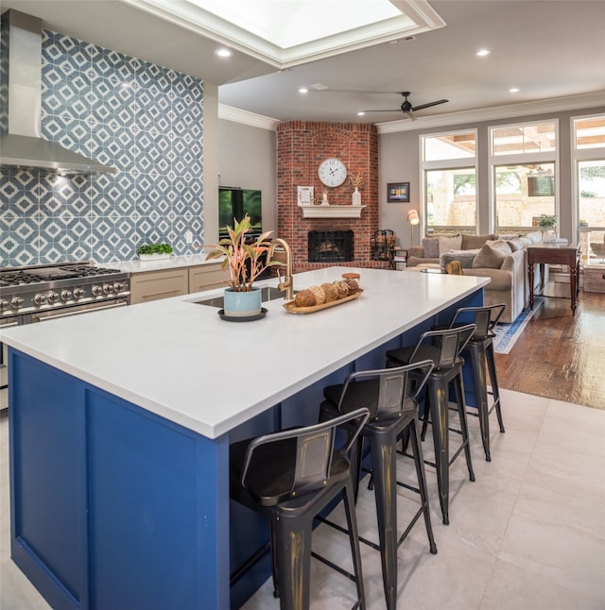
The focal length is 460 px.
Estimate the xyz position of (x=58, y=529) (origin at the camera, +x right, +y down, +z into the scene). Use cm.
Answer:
(-79, 72, 148)

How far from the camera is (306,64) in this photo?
203 inches

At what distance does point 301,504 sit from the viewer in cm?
111

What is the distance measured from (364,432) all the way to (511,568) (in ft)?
2.67

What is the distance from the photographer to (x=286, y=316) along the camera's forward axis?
1965mm

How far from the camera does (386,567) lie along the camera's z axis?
1.45 m

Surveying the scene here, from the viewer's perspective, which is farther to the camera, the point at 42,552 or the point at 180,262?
the point at 180,262

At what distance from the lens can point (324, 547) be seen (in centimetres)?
178

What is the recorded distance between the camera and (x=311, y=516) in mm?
1125

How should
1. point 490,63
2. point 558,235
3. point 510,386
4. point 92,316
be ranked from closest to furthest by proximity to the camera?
1. point 92,316
2. point 510,386
3. point 490,63
4. point 558,235

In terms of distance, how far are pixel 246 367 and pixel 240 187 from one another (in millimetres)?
6912

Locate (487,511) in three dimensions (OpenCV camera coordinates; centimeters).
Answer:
(80, 90, 200)

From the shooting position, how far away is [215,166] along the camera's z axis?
5133 mm

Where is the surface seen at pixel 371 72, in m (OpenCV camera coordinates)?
(0.84, -2.86, 5.66)

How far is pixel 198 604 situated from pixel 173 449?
0.35 metres

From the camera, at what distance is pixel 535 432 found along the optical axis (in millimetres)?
2721

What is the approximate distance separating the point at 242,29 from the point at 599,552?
4335 mm

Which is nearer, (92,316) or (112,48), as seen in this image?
(92,316)

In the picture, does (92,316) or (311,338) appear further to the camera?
(92,316)

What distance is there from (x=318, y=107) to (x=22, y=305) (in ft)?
19.0

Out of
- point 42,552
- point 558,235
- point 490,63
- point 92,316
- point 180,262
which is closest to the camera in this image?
point 42,552

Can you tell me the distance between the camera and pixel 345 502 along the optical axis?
52.7 inches

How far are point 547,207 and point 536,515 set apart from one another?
7.27 meters
